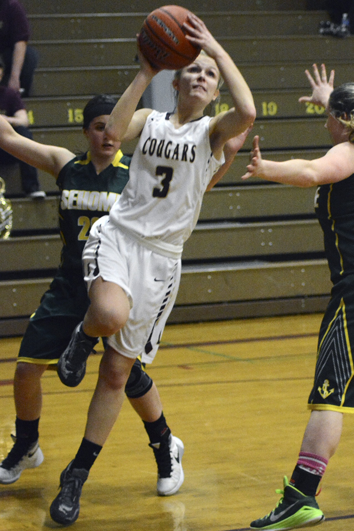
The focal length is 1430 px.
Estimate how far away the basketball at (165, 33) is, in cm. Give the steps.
Opposite edges: (169, 5), (169, 69)
Actual span ~ 21.9 cm
Span in the image = 69 - 5 = 64 px
Depth = focal length * actual span / span in the image = 1430 * 21.9 / 64 = 489.3 cm
